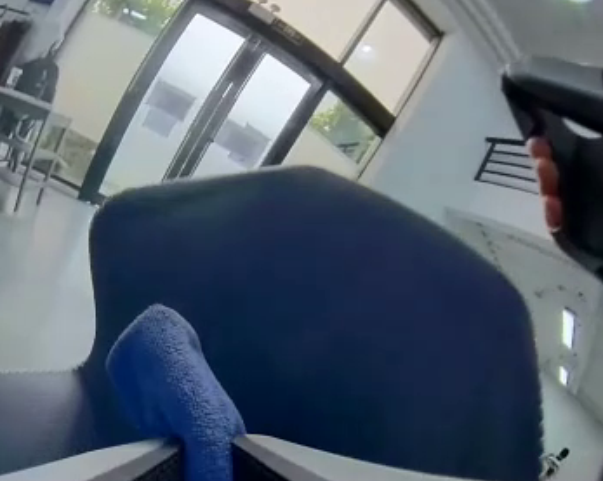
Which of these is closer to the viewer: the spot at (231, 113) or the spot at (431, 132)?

The spot at (231, 113)

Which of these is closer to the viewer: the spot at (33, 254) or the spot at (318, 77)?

The spot at (33, 254)

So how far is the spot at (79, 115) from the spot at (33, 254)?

Approx. 186 cm

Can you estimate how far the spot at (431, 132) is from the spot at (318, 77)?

Approx. 144 cm

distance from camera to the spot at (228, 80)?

Approx. 249 cm

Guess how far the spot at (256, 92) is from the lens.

Approx. 264 cm

